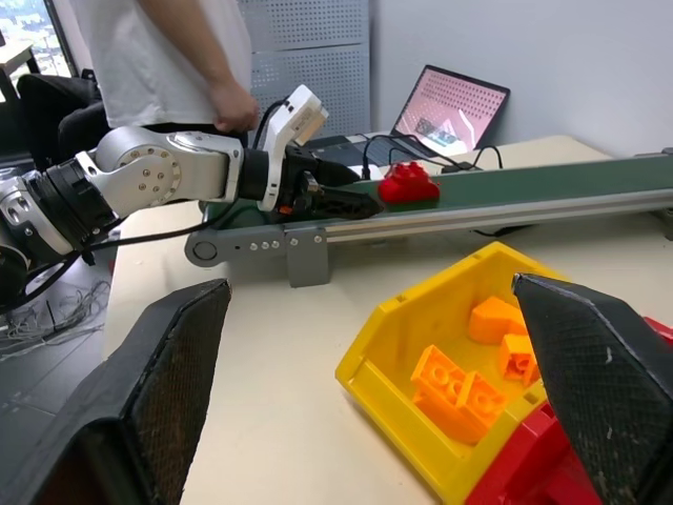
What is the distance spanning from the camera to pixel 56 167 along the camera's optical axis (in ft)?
1.062

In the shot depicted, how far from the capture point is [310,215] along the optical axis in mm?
408

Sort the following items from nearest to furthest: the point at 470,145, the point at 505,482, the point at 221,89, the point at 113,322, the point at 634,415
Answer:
the point at 634,415 → the point at 505,482 → the point at 113,322 → the point at 221,89 → the point at 470,145

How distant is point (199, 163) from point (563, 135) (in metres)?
0.773

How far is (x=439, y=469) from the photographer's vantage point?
0.231m

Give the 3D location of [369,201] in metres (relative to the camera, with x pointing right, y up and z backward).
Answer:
(0.038, 0.049, -0.405)

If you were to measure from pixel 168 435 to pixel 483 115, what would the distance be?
1154 mm

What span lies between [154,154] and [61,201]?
77 mm

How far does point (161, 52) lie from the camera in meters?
0.824

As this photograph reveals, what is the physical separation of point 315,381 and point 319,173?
0.687 feet

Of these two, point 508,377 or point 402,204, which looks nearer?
point 508,377

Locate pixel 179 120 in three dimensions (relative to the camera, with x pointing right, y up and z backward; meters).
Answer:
(-0.318, 0.276, -0.866)

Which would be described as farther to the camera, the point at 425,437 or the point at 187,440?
the point at 425,437

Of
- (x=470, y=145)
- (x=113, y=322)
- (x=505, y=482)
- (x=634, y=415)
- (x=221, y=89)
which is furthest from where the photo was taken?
(x=470, y=145)

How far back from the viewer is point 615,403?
0.219 ft

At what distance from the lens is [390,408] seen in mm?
262

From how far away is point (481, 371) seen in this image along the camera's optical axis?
1.078 ft

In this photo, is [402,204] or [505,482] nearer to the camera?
[505,482]

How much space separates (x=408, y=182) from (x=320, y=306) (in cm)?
15.8

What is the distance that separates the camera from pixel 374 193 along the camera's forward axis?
455 millimetres

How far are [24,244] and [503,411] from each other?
0.345 m

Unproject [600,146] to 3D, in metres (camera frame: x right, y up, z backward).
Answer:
(0.496, 0.194, -0.754)

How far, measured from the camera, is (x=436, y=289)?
0.306m
